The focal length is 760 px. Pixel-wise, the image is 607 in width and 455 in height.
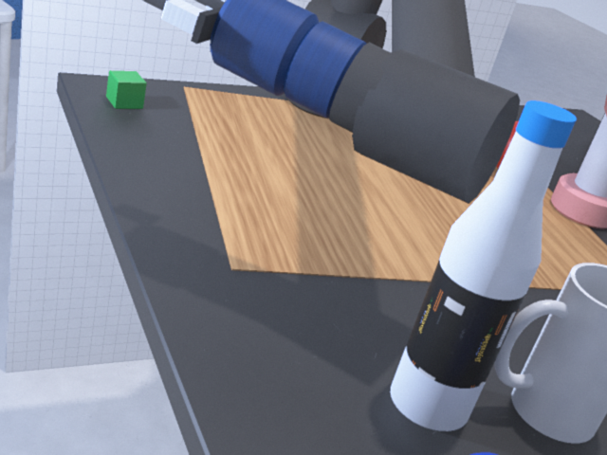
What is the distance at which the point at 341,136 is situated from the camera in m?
0.962

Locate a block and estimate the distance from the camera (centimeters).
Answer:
(126,89), 87.0 centimeters

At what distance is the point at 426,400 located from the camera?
0.524 metres

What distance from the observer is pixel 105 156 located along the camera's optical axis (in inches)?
30.30

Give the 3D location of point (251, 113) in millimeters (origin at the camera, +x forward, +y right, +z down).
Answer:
(958, -65, -144)

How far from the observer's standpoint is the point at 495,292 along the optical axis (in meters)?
0.475

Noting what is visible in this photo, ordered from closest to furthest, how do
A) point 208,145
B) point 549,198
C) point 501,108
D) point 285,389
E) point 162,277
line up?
point 501,108 → point 285,389 → point 162,277 → point 208,145 → point 549,198

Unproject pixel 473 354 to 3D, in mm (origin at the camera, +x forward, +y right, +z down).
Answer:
(500, 112, 84)

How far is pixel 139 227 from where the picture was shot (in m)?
0.671

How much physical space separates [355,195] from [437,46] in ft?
0.914

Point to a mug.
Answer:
(580, 350)

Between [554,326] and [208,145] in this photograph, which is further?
[208,145]

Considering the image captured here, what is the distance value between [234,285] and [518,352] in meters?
0.244

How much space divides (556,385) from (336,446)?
0.545 feet

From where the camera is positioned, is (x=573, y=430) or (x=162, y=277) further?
(x=162, y=277)

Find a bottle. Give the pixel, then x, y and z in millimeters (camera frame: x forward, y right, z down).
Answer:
(481, 279), at (473, 110, 32)

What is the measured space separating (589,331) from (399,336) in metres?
0.157

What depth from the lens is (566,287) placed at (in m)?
0.532

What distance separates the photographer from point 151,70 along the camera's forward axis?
49.91 inches

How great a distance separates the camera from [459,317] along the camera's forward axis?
489mm
